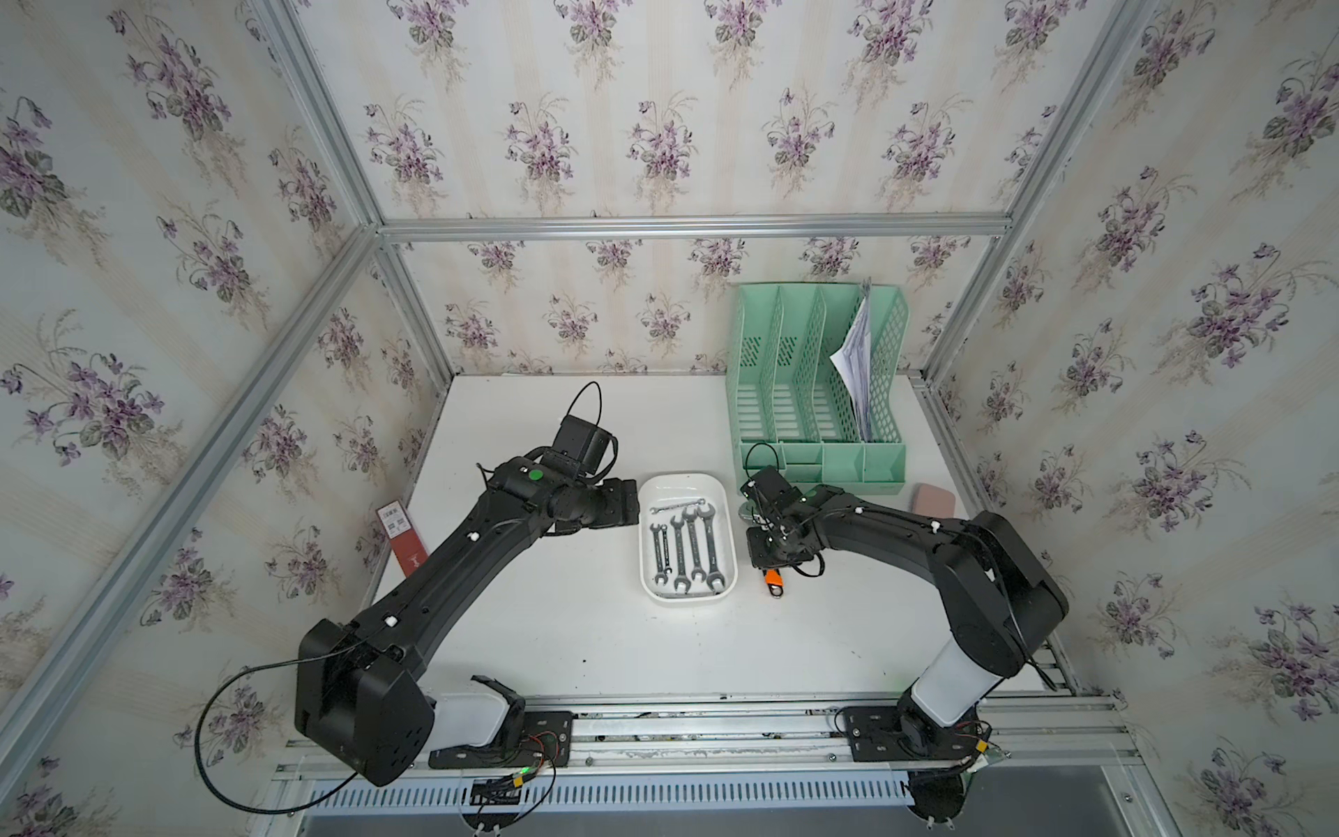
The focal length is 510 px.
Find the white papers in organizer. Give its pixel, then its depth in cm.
(853, 353), 88.5 cm
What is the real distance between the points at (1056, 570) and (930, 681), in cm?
48.1
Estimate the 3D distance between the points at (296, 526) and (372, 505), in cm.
19.1
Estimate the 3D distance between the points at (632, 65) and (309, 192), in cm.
55.0
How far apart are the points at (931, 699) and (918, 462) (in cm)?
55.8
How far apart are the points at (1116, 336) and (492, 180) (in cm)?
106.5
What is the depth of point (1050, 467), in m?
0.91
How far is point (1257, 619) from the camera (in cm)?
59.7
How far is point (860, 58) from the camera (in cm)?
80.1
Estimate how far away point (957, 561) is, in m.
0.47
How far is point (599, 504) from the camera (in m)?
0.69
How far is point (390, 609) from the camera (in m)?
0.43
